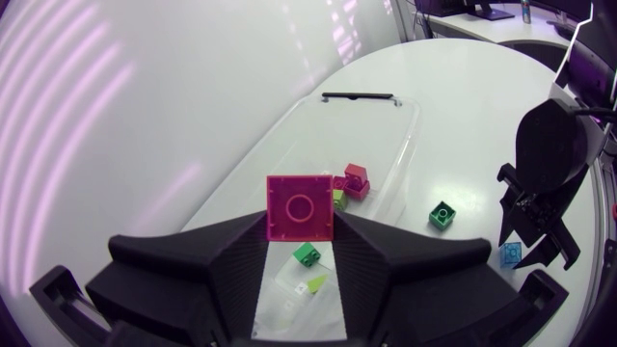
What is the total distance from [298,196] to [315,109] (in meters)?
0.247

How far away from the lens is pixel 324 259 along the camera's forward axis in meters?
0.316

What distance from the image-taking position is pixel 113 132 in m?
0.358

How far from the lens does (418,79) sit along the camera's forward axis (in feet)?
1.794

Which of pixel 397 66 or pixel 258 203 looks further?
pixel 397 66

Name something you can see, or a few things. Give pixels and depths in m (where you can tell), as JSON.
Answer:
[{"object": "container", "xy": [387, 115], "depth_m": 0.255}, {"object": "blue brick", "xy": [510, 253]}, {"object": "green brick", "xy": [442, 216], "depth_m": 0.268}, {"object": "red brick", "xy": [301, 206], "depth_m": 0.102}]

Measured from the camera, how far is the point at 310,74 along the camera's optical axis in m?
0.744

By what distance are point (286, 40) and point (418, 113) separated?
572 mm

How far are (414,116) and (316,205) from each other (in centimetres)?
16.5

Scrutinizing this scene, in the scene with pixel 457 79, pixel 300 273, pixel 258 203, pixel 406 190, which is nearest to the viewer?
pixel 258 203

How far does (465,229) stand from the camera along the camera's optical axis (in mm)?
244

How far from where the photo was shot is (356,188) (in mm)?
359

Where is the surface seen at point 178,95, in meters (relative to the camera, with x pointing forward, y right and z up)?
(0.458, -0.292, 0.149)

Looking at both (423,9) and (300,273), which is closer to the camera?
(300,273)

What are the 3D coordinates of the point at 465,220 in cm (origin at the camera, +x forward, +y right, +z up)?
(25.3, 25.3, -9.6)

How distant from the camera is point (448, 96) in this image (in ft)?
1.463

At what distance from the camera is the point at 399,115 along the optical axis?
24.2 cm

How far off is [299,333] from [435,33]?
162.5 centimetres
